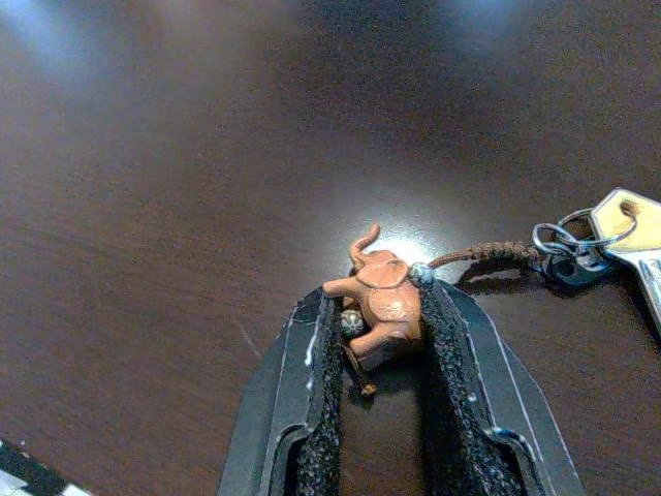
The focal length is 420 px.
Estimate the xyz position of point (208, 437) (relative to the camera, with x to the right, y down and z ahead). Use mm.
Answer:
(-31, 48, 105)

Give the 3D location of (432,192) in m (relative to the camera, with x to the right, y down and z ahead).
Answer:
(0.032, -0.017, 0.136)

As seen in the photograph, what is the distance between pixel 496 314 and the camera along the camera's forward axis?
11.5 centimetres

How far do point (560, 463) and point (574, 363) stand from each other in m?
0.053

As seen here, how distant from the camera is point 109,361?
4.72 inches

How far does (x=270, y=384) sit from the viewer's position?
7.4 cm

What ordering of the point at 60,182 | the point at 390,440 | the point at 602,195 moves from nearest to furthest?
the point at 390,440
the point at 602,195
the point at 60,182

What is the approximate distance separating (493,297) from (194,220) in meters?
0.098

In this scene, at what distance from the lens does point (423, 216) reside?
13.1 centimetres

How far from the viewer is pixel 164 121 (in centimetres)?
17.0

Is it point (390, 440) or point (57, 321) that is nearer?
point (390, 440)

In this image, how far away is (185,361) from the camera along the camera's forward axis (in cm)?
11.6

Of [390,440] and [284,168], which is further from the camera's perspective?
[284,168]

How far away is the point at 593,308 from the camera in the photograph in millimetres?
112

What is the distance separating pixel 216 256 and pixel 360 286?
0.181 ft

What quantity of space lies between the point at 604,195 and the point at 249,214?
4.44 inches

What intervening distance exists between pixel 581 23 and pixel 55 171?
220 mm

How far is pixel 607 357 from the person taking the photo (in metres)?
0.105

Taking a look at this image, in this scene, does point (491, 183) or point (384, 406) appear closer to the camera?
point (384, 406)

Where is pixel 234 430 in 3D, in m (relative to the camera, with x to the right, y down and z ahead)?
(-0.016, 0.030, 0.067)

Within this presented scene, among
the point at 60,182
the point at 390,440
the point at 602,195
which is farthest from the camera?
the point at 60,182

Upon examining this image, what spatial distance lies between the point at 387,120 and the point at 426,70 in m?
0.031

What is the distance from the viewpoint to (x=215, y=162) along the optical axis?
0.155m
